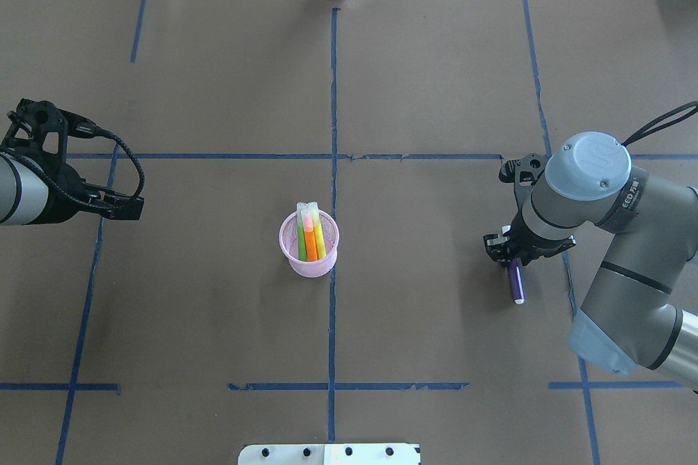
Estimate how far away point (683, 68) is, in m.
0.979
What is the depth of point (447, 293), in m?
0.809
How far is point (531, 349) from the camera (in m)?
0.780
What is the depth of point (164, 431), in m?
0.731
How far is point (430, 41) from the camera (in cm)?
99.0
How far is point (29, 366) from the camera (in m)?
0.762
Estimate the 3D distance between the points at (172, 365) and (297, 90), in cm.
54.1
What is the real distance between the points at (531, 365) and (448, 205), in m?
0.294
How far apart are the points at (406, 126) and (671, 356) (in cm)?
56.9
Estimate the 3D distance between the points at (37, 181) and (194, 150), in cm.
41.0
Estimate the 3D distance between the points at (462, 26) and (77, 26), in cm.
78.9
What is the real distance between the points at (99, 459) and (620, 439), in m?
0.775
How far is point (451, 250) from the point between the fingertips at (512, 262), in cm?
10.2
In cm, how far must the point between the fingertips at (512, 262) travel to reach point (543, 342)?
13.7
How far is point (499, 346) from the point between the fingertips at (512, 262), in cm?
14.2
